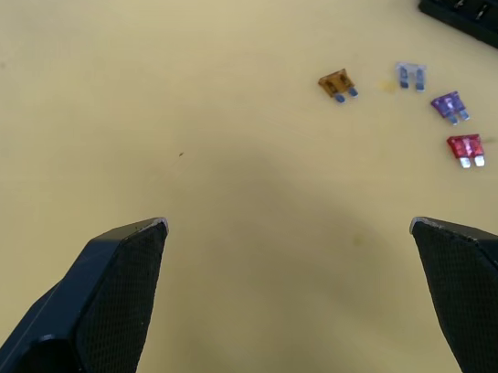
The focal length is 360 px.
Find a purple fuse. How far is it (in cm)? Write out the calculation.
Location: (450, 105)
Edges: (444, 96), (457, 123)
Size in pixels = √((457 - 444)² + (123 - 96)²) = 30 px
Actual size ≈ 1.7 cm
Distance from the camera = focal length · actual size / size in pixels = 360 · 1.7 / 30 = 20.4 cm
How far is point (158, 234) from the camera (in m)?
0.10
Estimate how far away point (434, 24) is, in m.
0.24
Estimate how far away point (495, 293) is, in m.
0.07
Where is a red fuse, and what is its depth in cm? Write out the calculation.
Location: (466, 146)
Edges: (464, 135), (467, 167)
Size in pixels = √((467 - 464)² + (167 - 135)²) = 32 px
Actual size ≈ 1.7 cm
Distance from the camera = focal length · actual size / size in pixels = 360 · 1.7 / 32 = 19.1 cm
